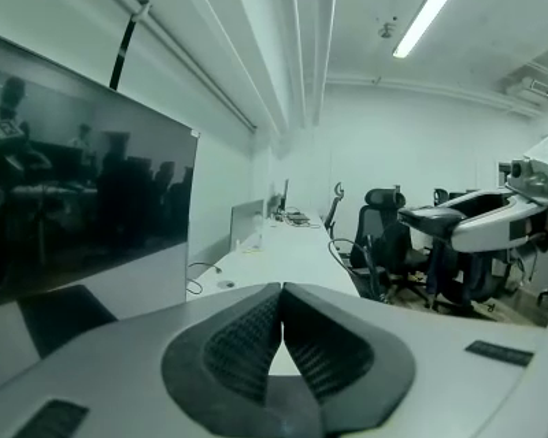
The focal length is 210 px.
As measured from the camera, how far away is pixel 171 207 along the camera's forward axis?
0.33m

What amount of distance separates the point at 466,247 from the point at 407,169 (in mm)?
3394

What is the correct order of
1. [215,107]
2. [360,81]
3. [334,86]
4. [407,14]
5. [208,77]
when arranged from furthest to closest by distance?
[334,86]
[360,81]
[407,14]
[215,107]
[208,77]

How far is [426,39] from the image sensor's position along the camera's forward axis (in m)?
1.83

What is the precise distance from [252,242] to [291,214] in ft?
4.75

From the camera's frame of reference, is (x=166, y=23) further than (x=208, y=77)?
No

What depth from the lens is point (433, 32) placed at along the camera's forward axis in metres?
1.67

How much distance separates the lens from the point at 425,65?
2396mm

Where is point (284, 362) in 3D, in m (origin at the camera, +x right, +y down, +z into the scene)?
(0.021, 0.324, 0.435)

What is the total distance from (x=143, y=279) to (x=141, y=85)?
0.80m

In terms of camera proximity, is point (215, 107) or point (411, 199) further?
point (411, 199)

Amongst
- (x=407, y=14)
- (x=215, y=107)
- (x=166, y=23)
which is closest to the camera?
(x=166, y=23)

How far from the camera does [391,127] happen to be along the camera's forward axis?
279.4 cm

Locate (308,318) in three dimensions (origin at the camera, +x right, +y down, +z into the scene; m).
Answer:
(0.015, 0.045, 0.091)

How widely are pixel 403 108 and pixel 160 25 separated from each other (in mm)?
3509

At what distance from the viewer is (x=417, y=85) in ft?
7.87

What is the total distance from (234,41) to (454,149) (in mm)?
3717

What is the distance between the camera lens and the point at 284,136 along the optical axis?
305.6cm

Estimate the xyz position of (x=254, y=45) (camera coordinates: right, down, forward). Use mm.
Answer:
(-135, -1088, 1026)

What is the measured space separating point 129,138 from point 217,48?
38.74 inches

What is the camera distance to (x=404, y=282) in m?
2.10

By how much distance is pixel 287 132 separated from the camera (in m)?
3.04

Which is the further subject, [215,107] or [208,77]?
[215,107]
